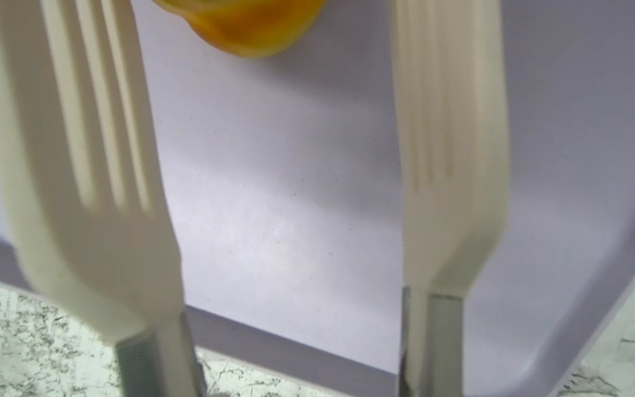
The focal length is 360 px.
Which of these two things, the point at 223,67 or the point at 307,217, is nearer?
the point at 223,67

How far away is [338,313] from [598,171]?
0.115 m

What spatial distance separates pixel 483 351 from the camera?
16.7 cm

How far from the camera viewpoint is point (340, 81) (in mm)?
126

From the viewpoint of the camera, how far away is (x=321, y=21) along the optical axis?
0.390 feet

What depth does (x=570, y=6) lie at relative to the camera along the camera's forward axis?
0.116 metres

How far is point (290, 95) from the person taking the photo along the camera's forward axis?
0.420 feet

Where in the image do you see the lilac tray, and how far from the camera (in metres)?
(318, 204), 0.143 metres

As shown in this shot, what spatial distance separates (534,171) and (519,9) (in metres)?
0.055

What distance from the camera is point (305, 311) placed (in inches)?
6.35

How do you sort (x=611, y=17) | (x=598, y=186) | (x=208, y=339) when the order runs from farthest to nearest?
1. (x=208, y=339)
2. (x=598, y=186)
3. (x=611, y=17)

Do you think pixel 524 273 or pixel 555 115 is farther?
pixel 524 273

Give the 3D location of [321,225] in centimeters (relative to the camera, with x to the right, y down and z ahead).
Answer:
(0.2, 1.0, 14.6)

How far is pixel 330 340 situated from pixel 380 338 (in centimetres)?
2.3

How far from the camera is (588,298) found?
15.3 centimetres

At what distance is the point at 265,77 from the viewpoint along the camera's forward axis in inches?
4.95

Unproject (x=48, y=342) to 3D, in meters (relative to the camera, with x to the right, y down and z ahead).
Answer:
(-0.128, 0.064, 0.174)

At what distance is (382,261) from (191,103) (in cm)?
9.5
